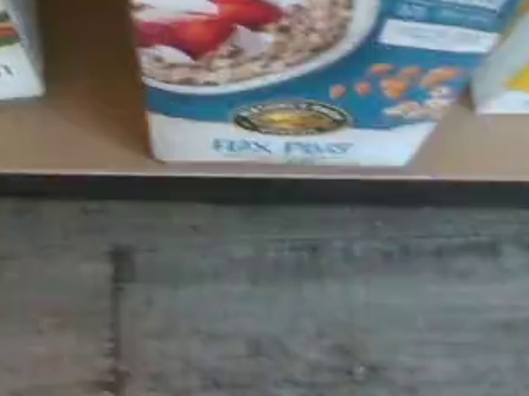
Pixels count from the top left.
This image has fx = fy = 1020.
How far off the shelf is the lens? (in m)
0.504 m

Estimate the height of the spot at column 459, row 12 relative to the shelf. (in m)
0.182 m

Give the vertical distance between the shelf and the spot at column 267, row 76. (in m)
0.124 m

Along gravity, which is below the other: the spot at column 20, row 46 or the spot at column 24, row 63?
The spot at column 24, row 63

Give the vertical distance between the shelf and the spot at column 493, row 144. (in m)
0.000 m

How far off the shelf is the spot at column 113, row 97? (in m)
0.000 m

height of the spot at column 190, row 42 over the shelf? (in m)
0.153 m

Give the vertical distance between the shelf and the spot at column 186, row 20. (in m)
0.170 m

